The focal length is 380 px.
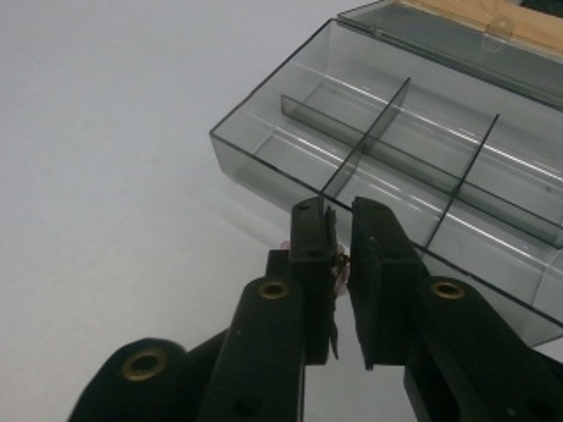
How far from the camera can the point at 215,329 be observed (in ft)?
0.624

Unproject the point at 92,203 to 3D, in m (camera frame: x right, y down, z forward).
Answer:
(-0.112, -0.005, 0.233)

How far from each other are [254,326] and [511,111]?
22.4 cm

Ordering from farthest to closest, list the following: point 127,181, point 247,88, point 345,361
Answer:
point 247,88 > point 127,181 > point 345,361

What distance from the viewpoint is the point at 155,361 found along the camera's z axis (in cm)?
6.2

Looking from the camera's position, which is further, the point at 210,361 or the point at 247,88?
the point at 247,88

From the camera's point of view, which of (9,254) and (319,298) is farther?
(9,254)

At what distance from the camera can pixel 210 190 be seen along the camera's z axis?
0.234 metres

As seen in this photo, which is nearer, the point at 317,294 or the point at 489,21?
the point at 317,294

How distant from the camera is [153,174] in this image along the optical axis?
0.242 m

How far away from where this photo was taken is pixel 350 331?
0.612 feet

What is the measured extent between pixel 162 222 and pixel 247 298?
16.5cm

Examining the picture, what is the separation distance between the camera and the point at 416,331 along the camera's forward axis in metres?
0.074

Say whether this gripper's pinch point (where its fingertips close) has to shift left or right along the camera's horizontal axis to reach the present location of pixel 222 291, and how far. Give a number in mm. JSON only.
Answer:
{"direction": "left", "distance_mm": 45}

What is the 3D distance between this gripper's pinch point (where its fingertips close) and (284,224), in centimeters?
10.8

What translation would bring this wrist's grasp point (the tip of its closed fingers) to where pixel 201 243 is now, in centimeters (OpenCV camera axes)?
(-5.9, 1.2, 10.4)

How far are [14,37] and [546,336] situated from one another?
41.5 centimetres

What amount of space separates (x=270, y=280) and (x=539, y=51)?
322 millimetres

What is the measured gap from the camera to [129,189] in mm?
237

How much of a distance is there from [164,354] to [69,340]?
0.523 feet

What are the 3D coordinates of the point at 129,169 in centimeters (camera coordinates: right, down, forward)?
(-9.5, -2.6, 24.5)

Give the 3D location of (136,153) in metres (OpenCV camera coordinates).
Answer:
(-0.093, -0.037, 0.251)

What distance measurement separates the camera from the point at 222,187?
9.24 inches

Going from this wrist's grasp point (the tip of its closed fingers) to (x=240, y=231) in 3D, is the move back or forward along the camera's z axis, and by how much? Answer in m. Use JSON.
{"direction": "forward", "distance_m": 0.107}

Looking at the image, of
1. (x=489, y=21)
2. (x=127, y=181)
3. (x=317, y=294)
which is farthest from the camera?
(x=489, y=21)

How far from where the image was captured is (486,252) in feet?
0.660

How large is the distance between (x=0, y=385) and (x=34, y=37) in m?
0.272
